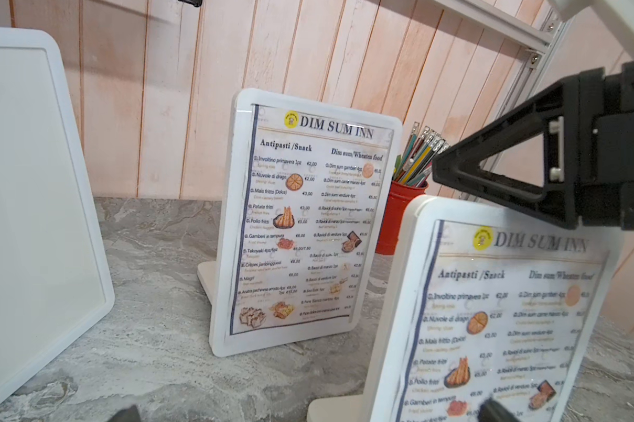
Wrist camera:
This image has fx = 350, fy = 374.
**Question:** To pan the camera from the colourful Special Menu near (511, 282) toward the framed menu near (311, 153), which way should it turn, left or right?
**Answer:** left

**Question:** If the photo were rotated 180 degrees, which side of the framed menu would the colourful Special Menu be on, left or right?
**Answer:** left

